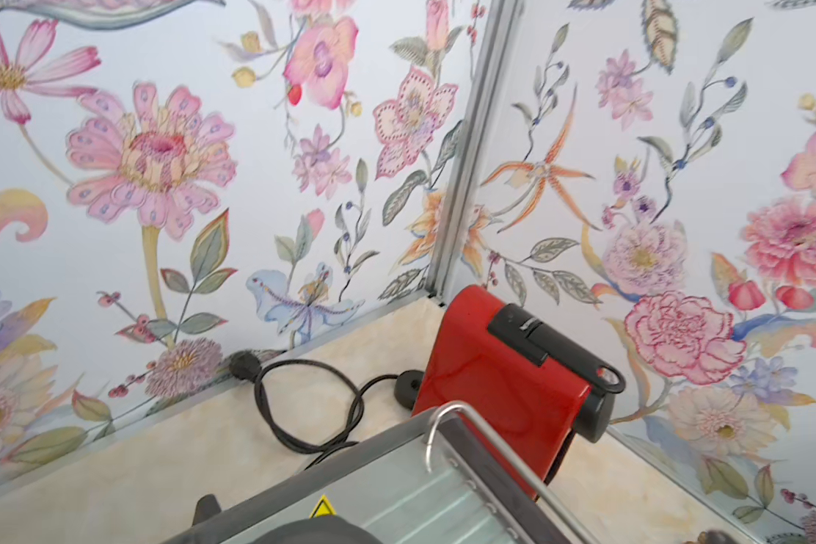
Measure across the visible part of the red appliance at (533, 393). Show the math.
True span ≈ 20.7 cm
Endpoints: (434, 342), (603, 430)
Span in the image = sqrt((603 - 434)^2 + (430 - 342)^2) = 191 px
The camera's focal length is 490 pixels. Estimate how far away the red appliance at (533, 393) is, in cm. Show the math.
Distance from the camera = focal length * true span / span in the image = 490 * 20.7 / 191 = 53.1 cm
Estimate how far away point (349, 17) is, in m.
0.558
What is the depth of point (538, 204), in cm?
80.6
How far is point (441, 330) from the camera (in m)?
0.576
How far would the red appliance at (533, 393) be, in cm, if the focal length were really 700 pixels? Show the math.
Distance from the camera = focal length * true span / span in the image = 700 * 20.7 / 191 = 75.9 cm
